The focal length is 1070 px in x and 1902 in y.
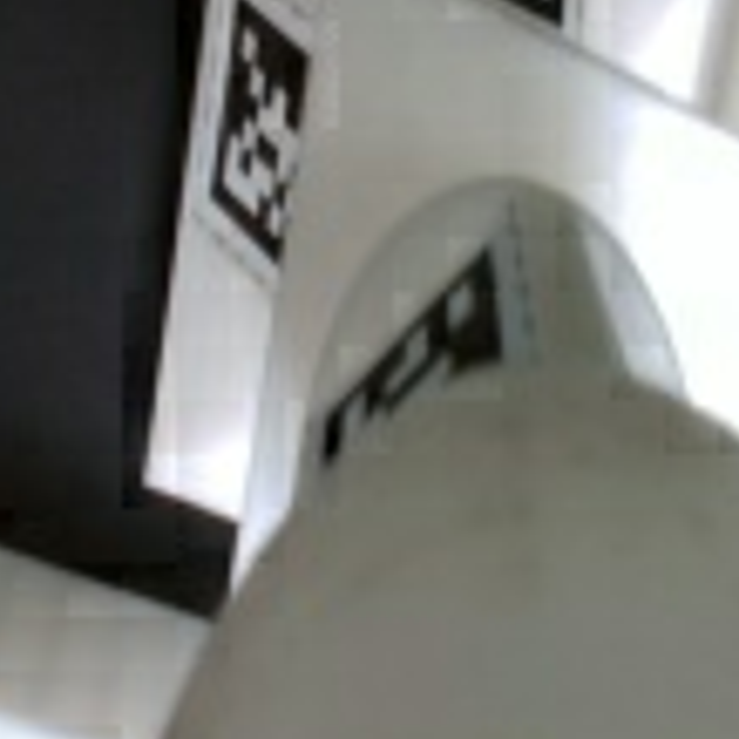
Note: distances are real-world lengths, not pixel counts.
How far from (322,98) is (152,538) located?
9.1 centimetres

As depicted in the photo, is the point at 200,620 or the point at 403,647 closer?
the point at 403,647

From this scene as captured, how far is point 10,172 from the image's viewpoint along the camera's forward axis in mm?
190

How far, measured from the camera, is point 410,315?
0.365ft

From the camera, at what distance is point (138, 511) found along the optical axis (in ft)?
0.667

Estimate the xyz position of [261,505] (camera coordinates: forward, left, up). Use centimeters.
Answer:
(13.7, 1.4, -1.0)

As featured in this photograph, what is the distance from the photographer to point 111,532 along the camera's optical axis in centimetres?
20.4

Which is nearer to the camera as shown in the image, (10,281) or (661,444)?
(661,444)

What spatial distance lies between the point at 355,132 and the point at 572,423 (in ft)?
0.228

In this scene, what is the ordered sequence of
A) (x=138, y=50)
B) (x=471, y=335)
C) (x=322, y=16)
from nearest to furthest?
(x=471, y=335)
(x=322, y=16)
(x=138, y=50)

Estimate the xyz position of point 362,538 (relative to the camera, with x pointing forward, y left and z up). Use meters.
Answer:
(0.061, 0.000, -0.005)

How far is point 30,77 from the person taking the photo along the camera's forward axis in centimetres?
18.6

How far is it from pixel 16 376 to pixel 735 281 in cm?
12.6

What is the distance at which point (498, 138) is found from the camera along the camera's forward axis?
129 millimetres

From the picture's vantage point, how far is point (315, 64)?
12.8cm

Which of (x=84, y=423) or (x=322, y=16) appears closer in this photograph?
(x=322, y=16)

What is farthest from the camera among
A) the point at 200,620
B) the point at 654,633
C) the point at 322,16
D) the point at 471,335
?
the point at 200,620

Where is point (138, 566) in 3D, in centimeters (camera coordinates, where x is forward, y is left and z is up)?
(20.6, 4.3, -2.1)

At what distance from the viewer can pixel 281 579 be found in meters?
0.064

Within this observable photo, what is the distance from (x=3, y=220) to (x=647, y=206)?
0.376ft

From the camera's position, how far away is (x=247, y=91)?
0.177 meters
